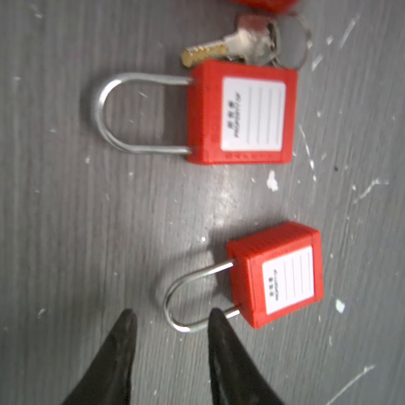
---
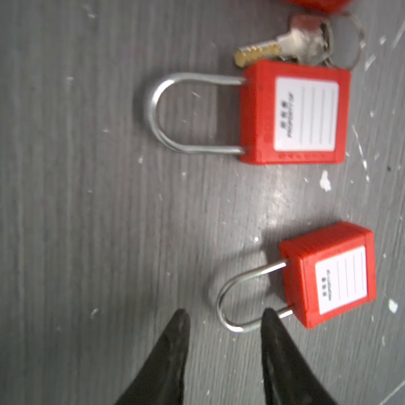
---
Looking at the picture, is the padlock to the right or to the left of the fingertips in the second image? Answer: right
